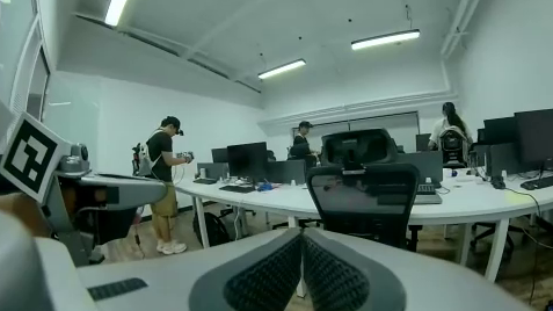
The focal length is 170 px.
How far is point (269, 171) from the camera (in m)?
1.821
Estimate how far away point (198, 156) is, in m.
3.540
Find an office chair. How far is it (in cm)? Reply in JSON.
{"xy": [369, 195], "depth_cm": 71.6}
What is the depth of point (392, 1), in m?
2.352
